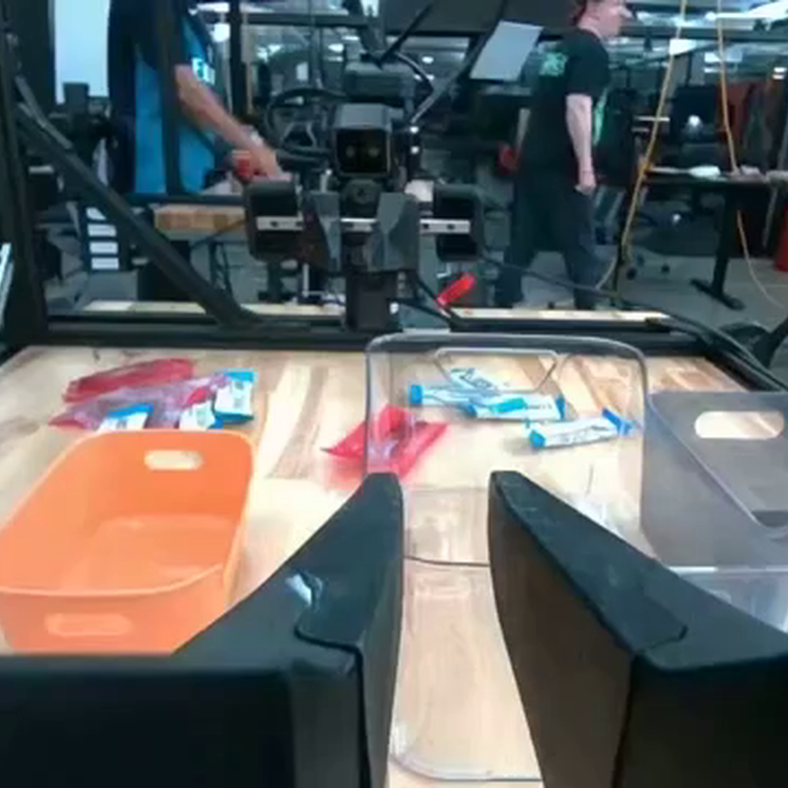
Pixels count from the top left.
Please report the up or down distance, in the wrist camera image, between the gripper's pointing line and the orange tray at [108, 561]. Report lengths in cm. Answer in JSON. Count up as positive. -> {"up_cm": -16.8}
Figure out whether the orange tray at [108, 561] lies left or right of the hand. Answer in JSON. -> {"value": "left"}
